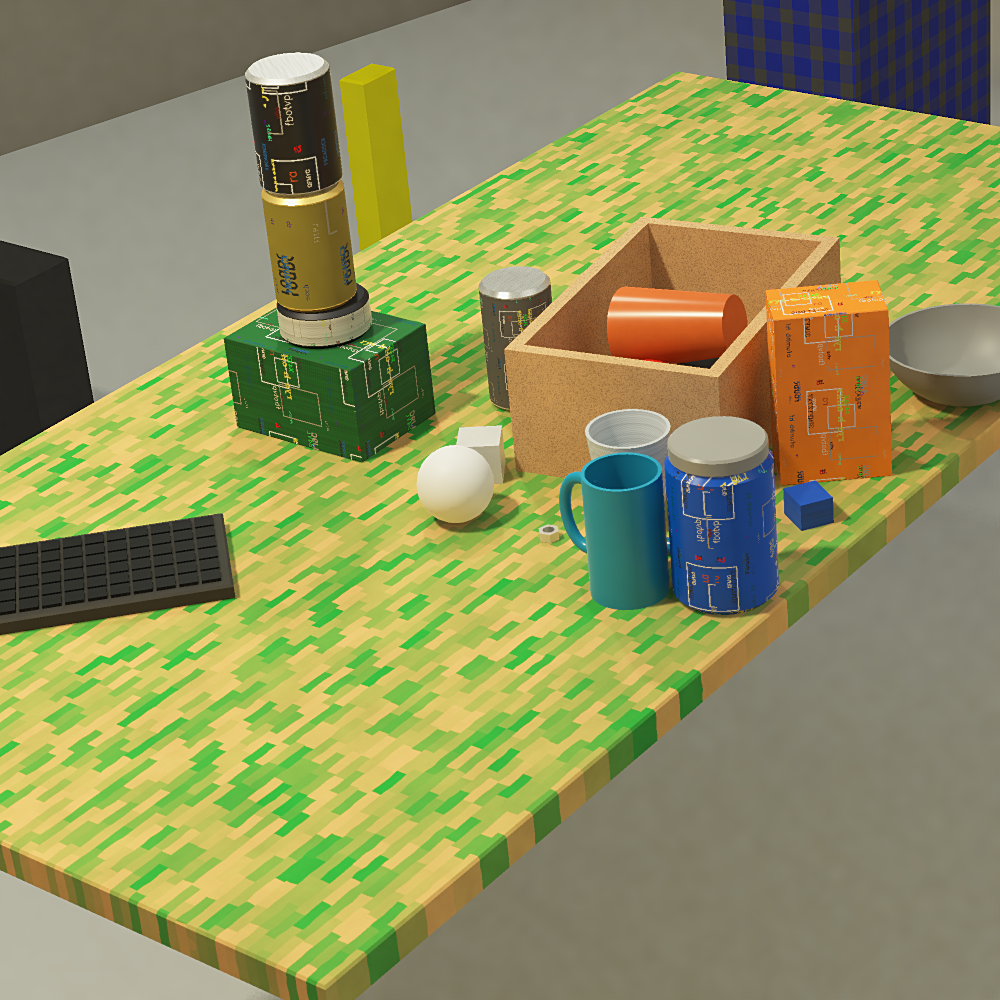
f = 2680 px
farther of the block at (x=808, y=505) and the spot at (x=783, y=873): the spot at (x=783, y=873)
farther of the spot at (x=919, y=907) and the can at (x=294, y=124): the spot at (x=919, y=907)
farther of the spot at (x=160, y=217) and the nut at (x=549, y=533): the spot at (x=160, y=217)
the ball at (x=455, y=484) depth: 2.3 m
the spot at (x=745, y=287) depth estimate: 2.5 m
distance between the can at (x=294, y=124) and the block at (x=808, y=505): 0.6 m
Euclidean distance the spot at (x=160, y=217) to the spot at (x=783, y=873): 2.4 m
